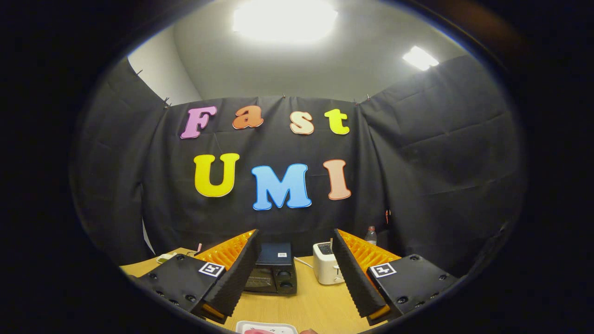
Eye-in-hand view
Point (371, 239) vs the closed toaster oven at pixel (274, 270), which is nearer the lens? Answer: the closed toaster oven at pixel (274, 270)
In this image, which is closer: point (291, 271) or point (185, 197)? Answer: point (291, 271)
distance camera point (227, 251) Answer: 92 mm
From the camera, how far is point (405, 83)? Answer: 710 mm
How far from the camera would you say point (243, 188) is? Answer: 844 mm
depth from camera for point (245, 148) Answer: 925 mm
